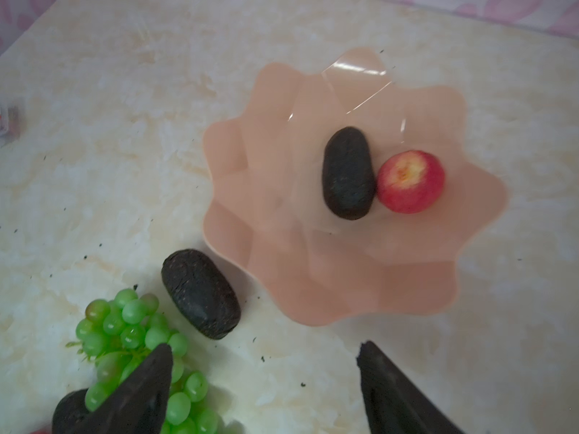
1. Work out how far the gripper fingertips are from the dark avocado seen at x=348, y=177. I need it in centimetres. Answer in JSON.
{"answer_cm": 17.1}
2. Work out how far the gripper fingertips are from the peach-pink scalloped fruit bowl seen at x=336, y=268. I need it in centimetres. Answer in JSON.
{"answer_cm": 14.5}
